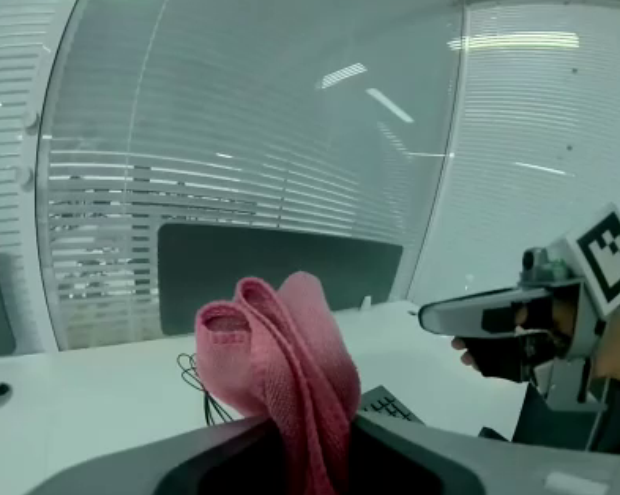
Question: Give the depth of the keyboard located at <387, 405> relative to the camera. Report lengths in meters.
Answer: 0.35 meters.

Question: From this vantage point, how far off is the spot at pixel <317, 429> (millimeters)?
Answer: 69 millimeters.

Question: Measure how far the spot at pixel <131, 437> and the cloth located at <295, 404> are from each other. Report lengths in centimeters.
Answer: 34 centimeters.

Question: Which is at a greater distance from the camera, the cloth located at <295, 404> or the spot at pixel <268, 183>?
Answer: The spot at pixel <268, 183>.

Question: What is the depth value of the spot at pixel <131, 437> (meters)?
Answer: 0.21 meters.

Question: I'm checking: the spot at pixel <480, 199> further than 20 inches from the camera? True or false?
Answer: True.

